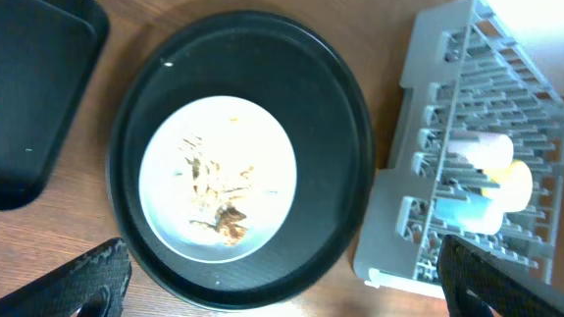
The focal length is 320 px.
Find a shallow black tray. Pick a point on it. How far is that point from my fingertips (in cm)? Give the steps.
Where the fingertips would meet: at (283, 253), depth ~ 9.5 cm
Shallow black tray: at (244, 55), depth ~ 39.3 cm
Ahead = object depth - fingertip depth = 39.3 - 9.5 = 29.8 cm
Right of the fingertips ~ -5.0 cm
Down from the fingertips ~ -13.9 cm
Distance = sqrt(ahead**2 + right**2 + down**2) = sqrt(29.8**2 + (-5.0)**2 + (-13.9)**2) = 33.3 cm
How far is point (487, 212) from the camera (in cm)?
52.6
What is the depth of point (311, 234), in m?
0.45
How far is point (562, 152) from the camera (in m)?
0.76
